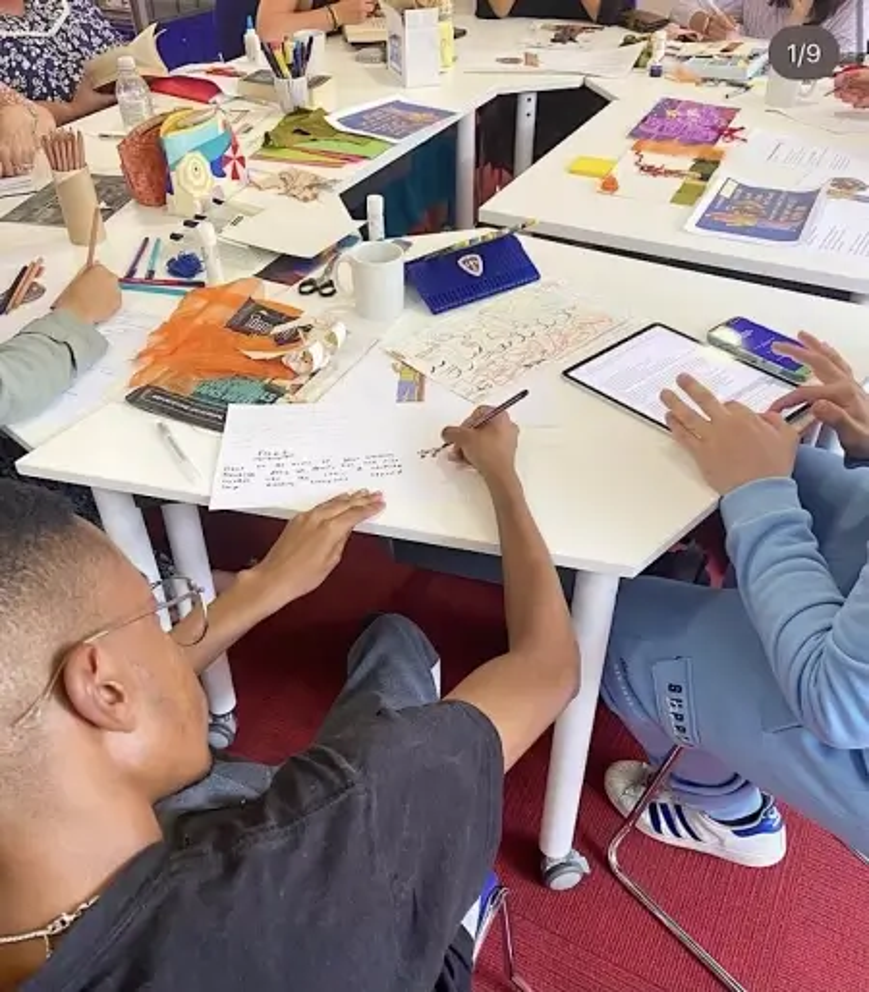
Need to know how long the tablet is before moving on. (in m)
0.27
How long does the handwritten note on paper near x=323, y=456 measure from end to end? (in m)
0.25
what is distance of the white adidas sneaker to the camera
(in m)
1.99
please estimate depth for the handwritten note on paper near x=323, y=456
(in m)
1.71
